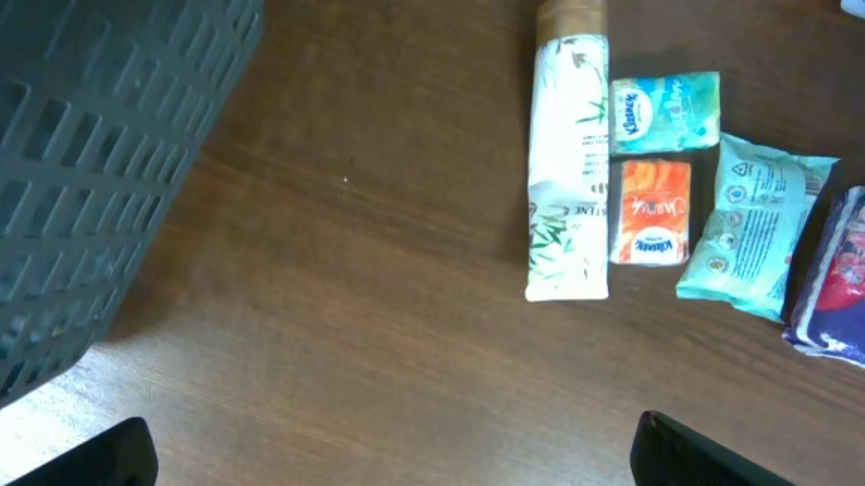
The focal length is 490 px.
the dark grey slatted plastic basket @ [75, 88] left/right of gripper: left
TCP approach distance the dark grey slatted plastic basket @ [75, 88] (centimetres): 14.0
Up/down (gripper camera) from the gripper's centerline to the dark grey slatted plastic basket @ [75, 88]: up
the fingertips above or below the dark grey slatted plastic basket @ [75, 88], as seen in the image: below
